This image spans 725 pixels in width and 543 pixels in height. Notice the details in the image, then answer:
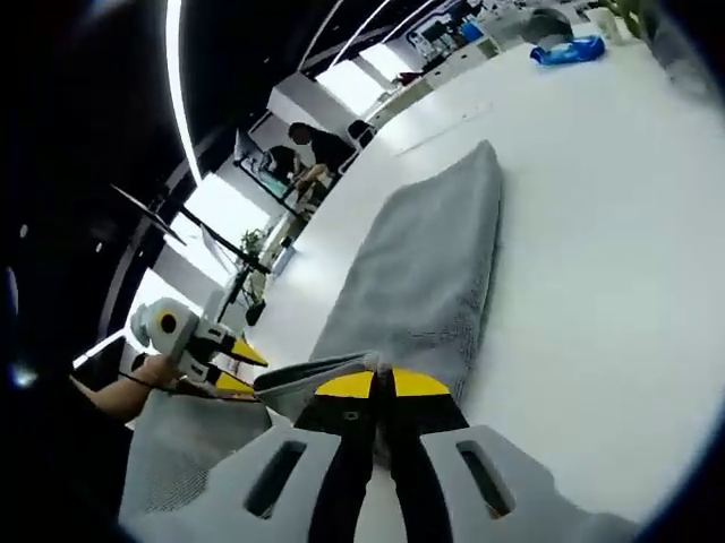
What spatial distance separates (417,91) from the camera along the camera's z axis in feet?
7.859

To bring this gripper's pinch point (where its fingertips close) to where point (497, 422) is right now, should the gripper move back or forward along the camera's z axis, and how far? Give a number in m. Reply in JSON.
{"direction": "back", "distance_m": 0.036}

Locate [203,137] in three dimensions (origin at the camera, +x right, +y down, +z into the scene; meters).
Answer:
(-2.873, -2.086, 2.781)

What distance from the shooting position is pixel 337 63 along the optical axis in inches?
163.73

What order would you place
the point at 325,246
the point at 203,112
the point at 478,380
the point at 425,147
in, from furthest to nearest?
the point at 203,112, the point at 325,246, the point at 425,147, the point at 478,380

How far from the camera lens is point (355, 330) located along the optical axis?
0.702 feet

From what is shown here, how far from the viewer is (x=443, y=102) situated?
57.5 centimetres

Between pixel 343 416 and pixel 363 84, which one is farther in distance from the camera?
pixel 363 84

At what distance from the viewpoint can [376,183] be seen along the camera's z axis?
1.662 feet

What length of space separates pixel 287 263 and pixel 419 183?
59.3 cm

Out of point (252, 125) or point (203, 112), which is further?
point (252, 125)

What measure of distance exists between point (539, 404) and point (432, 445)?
0.074 m

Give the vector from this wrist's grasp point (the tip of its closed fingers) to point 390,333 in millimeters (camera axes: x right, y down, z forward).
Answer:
(-1, -2, 50)

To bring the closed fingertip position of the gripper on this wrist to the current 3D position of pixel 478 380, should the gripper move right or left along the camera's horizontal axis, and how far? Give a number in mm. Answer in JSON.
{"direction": "right", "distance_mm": 47}

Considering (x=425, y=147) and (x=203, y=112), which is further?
(x=203, y=112)

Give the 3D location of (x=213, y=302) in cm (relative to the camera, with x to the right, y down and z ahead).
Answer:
(-152.2, 37.0, 183.9)

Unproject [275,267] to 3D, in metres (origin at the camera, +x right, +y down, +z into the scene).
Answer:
(-0.334, 0.015, 0.745)

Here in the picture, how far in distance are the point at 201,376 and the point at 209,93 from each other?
372.8cm

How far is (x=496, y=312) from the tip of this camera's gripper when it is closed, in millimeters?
69

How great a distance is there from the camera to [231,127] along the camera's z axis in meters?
3.349

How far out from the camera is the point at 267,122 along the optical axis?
13.101 ft

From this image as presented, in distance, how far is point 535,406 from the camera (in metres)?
0.082

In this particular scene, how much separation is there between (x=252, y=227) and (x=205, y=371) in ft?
15.191

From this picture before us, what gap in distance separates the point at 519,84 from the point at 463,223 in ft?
1.229

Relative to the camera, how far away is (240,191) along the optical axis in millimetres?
4060

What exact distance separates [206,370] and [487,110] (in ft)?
1.847

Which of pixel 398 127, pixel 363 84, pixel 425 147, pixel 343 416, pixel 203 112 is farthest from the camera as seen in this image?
pixel 363 84
